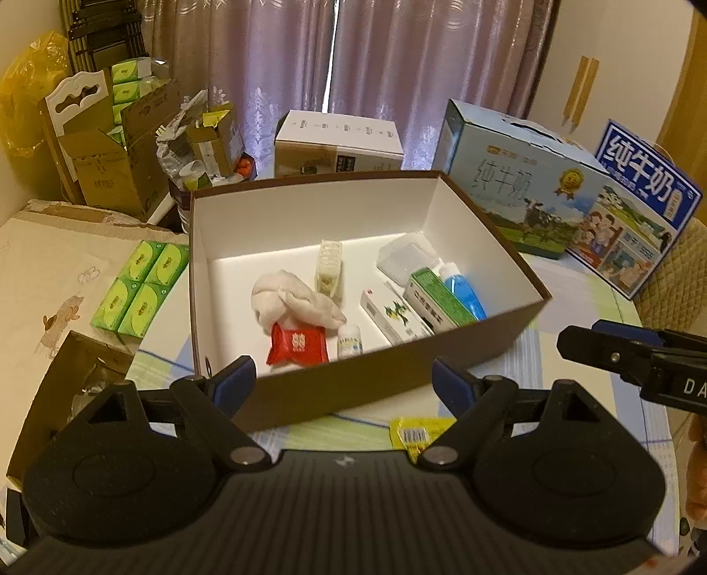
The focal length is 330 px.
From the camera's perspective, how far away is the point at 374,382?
27.8 centimetres

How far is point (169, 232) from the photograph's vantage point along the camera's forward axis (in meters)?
0.837

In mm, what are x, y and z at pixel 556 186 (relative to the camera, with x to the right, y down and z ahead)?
(330, -147, 423)

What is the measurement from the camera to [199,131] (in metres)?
0.841

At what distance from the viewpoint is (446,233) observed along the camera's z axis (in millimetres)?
462

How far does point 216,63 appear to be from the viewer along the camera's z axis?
1190mm

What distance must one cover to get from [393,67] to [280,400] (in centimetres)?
132.3

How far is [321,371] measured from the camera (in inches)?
8.87

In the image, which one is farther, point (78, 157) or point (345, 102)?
point (345, 102)

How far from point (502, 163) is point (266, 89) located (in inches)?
49.72

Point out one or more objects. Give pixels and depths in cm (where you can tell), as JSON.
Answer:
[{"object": "white carton", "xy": [335, 141], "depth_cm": 43.0}, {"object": "yellow packet", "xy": [418, 435], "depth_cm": 29.9}, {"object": "blue bottle", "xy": [464, 291]}, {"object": "brown box", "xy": [499, 335], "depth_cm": 31.3}, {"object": "cream pill organiser", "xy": [329, 270], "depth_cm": 37.2}, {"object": "green carton", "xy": [442, 296], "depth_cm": 36.1}]

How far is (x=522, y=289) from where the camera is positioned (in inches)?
13.21

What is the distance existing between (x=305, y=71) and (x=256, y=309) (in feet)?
4.111

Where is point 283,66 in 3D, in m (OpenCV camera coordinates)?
(-0.267, -0.933, 1.202)

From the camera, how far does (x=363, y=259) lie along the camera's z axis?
18.38 inches

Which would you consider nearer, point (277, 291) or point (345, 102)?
point (277, 291)

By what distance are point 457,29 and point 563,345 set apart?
1328 mm

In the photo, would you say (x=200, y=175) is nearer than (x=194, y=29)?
Yes
